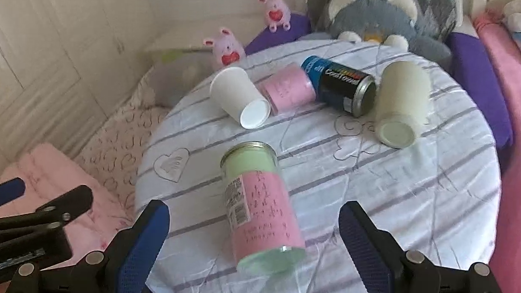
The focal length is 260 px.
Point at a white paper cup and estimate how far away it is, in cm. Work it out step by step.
Pixel: (242, 97)
Edge pixels: (216, 72), (264, 122)
Span in the image = √((264 - 216)² + (122 - 72)²) = 69 px
True span ≈ 11.1 cm
Depth = focal length × true span / span in the image = 260 × 11.1 / 69 = 41.8 cm
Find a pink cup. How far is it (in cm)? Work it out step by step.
Pixel: (289, 90)
Edge pixels: (269, 101), (308, 78)
Span in the image = √((308 - 269)² + (101 - 78)²) = 45 px
True span ≈ 6.8 cm
Depth = focal length × true span / span in the image = 260 × 6.8 / 45 = 39.3 cm
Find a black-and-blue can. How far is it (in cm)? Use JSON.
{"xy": [341, 87], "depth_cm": 34.6}
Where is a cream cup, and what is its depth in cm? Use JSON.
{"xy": [403, 108], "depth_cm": 27.6}
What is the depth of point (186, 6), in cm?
172.0
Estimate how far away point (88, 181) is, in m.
0.819
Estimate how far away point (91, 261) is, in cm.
7.0
